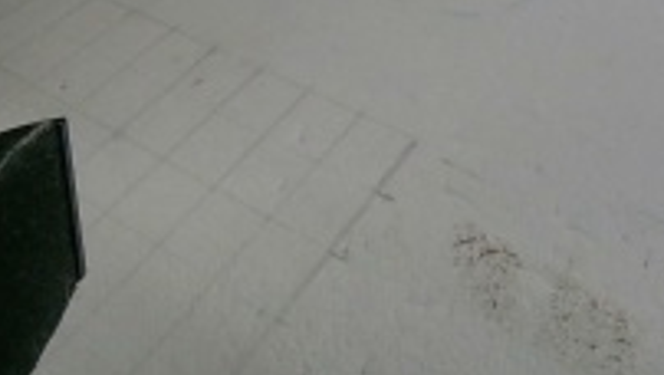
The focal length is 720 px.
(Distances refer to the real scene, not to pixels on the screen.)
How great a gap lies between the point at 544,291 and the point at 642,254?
0.030 meters

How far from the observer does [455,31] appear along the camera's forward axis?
0.249m

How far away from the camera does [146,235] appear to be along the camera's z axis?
194mm

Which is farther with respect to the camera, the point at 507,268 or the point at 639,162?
the point at 639,162

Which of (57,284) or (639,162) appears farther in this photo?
(639,162)

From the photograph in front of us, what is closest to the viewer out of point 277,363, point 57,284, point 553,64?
point 57,284

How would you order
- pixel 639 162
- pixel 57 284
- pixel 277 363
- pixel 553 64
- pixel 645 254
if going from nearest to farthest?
1. pixel 57 284
2. pixel 277 363
3. pixel 645 254
4. pixel 639 162
5. pixel 553 64

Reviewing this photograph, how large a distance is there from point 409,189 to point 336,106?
0.127ft

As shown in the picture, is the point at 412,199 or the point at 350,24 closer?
the point at 412,199

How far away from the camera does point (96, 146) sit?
214mm

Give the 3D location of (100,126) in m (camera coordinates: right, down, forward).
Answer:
(-0.072, -0.019, 0.219)

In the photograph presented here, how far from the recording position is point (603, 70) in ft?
0.778

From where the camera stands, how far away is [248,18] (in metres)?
0.254

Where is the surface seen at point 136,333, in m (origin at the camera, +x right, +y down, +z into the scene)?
(-0.047, 0.035, 0.175)

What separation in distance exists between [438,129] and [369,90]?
0.027 metres

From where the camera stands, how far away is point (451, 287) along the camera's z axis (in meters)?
0.185

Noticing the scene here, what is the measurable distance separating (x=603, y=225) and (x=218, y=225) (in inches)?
4.11

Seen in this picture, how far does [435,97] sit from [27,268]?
0.540 ft

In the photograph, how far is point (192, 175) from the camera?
8.16 inches

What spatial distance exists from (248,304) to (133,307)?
1.13 inches

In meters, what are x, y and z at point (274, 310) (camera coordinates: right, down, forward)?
(-0.014, 0.030, 0.180)

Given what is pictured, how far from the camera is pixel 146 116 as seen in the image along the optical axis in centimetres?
22.2

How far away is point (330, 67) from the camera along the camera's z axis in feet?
0.778
